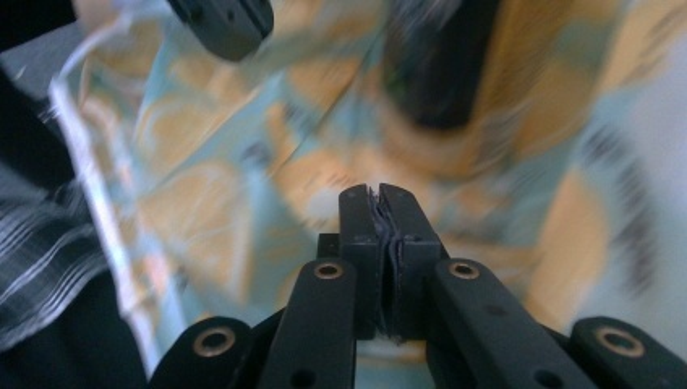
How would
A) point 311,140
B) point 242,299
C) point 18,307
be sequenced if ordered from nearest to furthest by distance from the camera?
1. point 242,299
2. point 311,140
3. point 18,307

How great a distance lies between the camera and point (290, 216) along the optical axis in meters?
0.15

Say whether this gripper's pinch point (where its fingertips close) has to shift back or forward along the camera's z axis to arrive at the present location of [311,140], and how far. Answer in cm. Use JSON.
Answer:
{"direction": "forward", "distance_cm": 5.2}

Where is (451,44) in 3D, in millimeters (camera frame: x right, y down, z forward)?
(27, -38, 89)

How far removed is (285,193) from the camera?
15.8cm

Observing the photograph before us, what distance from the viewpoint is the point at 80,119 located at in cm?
18.5

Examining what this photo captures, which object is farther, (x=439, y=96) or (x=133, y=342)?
(x=133, y=342)

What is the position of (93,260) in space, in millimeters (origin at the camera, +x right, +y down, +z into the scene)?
(-166, 44, 233)

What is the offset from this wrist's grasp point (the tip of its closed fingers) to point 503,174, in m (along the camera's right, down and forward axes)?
(0.045, -0.013, 0.007)

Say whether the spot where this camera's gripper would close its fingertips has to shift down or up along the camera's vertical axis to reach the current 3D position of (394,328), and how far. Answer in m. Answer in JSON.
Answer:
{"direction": "down", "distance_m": 0.024}

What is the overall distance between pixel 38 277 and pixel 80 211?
60 millimetres

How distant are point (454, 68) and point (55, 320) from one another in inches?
10.28

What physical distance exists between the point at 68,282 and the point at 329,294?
23.9 centimetres

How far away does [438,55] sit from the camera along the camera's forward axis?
0.09m

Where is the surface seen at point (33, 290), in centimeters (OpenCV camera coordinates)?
(-19.6, 6.1, 22.1)

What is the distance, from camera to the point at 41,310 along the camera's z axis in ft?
0.70

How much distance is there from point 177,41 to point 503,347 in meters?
0.20

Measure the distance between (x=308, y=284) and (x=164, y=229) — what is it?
12.8 cm

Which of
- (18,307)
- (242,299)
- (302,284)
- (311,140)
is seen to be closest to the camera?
(302,284)

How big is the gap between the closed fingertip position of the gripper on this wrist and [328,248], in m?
0.03

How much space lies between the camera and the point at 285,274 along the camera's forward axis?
141 millimetres

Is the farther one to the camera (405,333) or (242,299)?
(242,299)

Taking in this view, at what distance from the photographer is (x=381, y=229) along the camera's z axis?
8.7 centimetres

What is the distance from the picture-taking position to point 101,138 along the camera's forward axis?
18.4 centimetres

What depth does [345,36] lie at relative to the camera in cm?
16.1

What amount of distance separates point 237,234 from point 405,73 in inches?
3.81

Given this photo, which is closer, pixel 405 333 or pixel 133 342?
pixel 405 333
